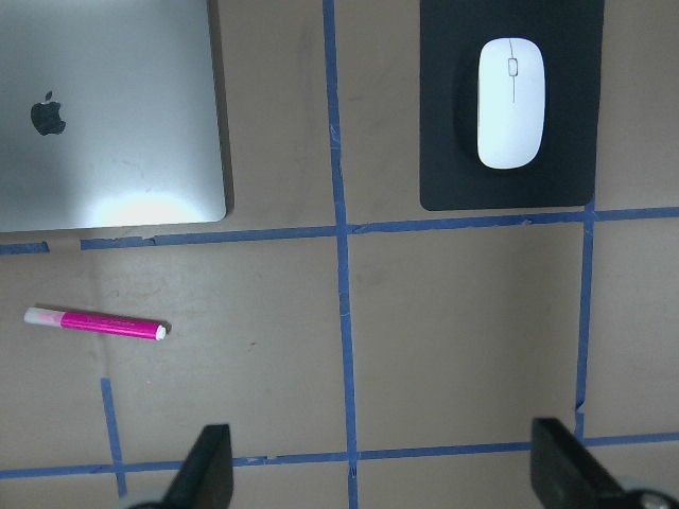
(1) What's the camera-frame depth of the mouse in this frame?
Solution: It's roughly 422 mm from the lens.
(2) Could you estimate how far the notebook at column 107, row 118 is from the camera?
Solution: 436 mm from the camera.
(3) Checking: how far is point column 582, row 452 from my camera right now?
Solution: I'd say 123 mm.
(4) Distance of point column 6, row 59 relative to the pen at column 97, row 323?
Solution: About 246 mm, straight-line.
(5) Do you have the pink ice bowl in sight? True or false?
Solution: false
